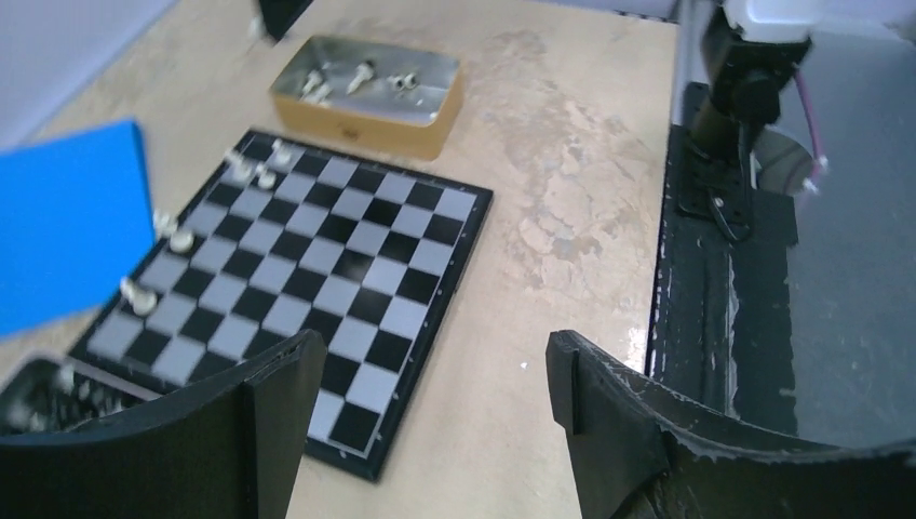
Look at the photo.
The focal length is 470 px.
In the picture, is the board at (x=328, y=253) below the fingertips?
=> No.
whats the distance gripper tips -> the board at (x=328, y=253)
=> ~30.2 cm.
